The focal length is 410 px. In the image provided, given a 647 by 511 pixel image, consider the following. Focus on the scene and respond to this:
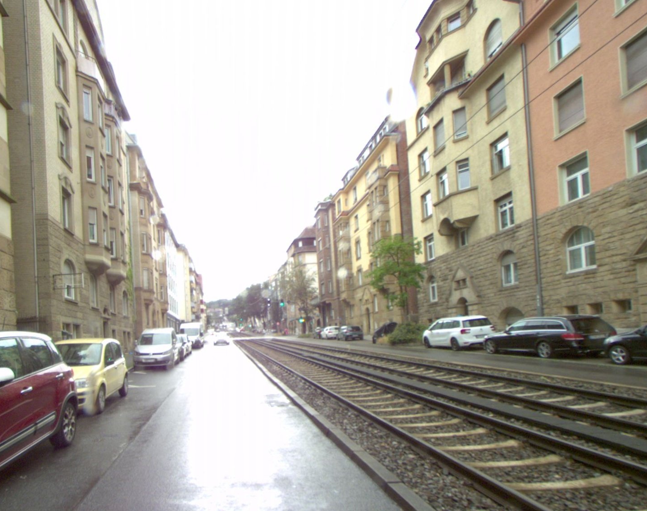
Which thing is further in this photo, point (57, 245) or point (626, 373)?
point (57, 245)

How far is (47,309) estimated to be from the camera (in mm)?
14166

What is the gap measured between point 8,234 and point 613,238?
23.2 meters

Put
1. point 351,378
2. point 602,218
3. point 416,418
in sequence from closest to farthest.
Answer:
point 416,418 < point 351,378 < point 602,218

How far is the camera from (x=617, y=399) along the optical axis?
887cm

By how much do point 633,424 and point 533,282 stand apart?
18041 millimetres

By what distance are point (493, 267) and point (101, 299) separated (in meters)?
23.0

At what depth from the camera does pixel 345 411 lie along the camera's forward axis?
7992 mm

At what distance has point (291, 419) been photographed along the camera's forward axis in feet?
23.8

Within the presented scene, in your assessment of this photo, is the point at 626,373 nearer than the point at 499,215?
Yes

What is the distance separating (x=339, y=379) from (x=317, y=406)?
14.9 ft

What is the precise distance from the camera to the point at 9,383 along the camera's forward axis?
353cm

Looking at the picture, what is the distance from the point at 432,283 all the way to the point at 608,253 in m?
15.0

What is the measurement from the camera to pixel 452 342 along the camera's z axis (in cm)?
2210

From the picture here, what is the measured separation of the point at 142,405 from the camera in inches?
335

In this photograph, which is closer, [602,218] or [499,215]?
[602,218]

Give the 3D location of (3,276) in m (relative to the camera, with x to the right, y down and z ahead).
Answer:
(-9.91, 0.46, 10.94)

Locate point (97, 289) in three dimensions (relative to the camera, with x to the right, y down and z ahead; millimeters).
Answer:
(-12452, 1670, 20574)

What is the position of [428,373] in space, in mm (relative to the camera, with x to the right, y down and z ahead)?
(3289, 3947, 14296)

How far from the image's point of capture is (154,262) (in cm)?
3676

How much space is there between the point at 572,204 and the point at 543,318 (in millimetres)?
5428

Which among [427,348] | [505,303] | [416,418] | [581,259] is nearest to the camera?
[416,418]

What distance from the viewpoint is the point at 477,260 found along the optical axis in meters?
29.2
